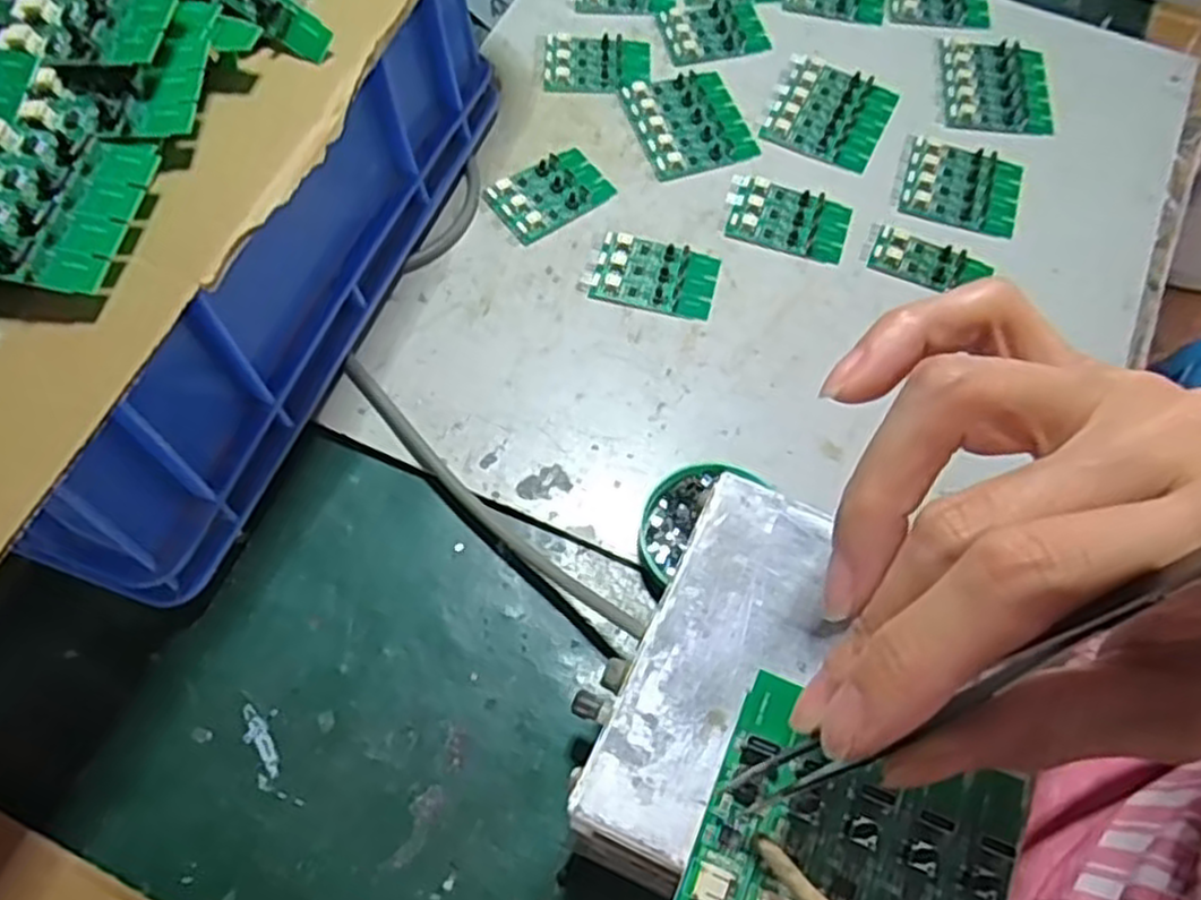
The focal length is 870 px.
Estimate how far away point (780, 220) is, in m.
0.466
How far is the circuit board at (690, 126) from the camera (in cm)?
49.3
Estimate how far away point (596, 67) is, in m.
0.510
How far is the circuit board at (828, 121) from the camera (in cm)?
49.9
